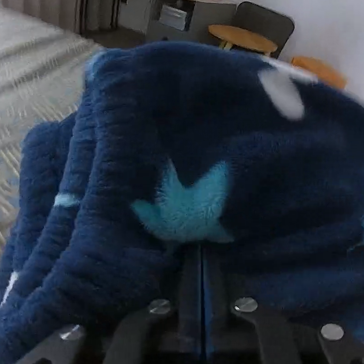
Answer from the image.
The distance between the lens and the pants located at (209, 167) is 12.4 centimeters.
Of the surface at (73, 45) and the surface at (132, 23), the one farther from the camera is the surface at (132, 23).
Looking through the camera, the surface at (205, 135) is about 13.0 centimeters away.
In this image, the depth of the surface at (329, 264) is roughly 12.2 centimeters.
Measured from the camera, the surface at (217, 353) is 6.6 centimeters away.
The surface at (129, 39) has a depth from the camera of 210.5 centimeters.
